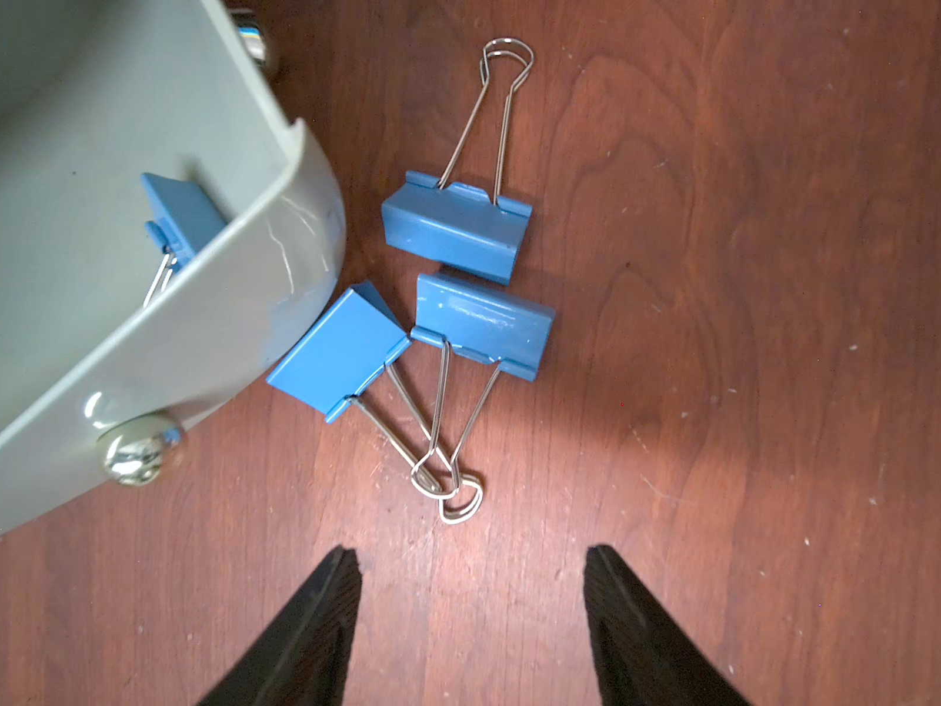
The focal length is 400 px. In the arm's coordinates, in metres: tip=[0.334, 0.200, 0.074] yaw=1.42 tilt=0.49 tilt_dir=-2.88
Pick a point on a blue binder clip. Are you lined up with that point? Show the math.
Blue binder clip: pixel (443, 222)
Going straight down, the gripper lands at: (512, 480)
Gap right in the picture: about -0.023 m
Gap up in the picture: about 0.092 m
Picture right, in the arm's axes = (cos(yaw), sin(yaw)) = (cos(1.42), sin(1.42)) = (0.150, 0.989)
Picture up, in the arm's axes = (-sin(yaw), cos(yaw)) = (-0.989, 0.150)
Move = gap right * picture right + gap up * picture up = -0.023 * (0.150, 0.989) + 0.092 * (-0.989, 0.150) = (-0.094, -0.009) m
New position = tip + move = (0.334, 0.200) + (-0.094, -0.009) = (0.240, 0.191) m
Length of the move = sqrt((-0.094)^2 + (-0.009)^2) = 0.094 m
Lined up (within 0.02 m)? 0.094 >= 0.02, so no
